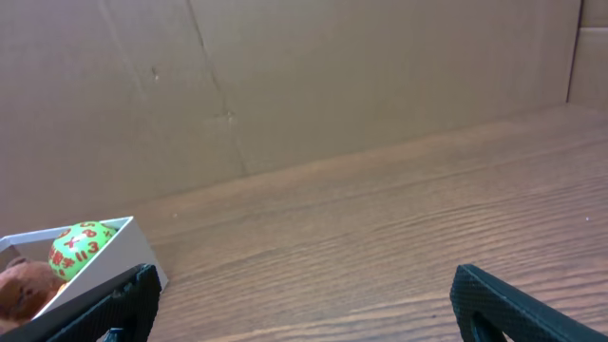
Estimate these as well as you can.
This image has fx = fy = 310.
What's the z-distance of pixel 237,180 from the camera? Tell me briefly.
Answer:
Pixel 237,180 has a depth from the camera of 64.1 cm.
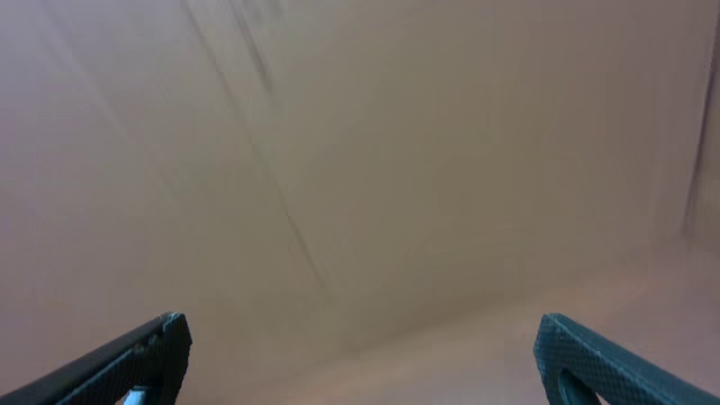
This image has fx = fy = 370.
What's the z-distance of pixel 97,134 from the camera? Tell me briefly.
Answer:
Pixel 97,134 has a depth from the camera of 44.4 cm.
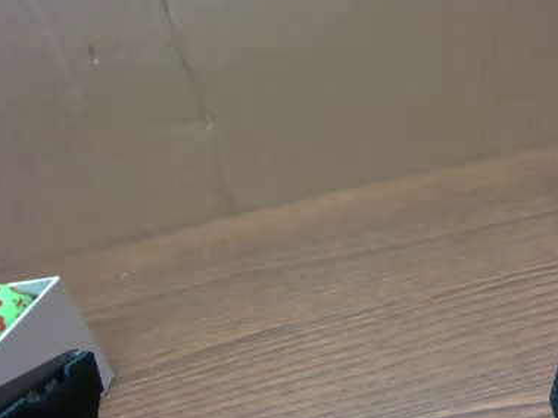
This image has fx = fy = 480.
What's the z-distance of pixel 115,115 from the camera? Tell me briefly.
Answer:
Pixel 115,115 has a depth from the camera of 60.0 cm.
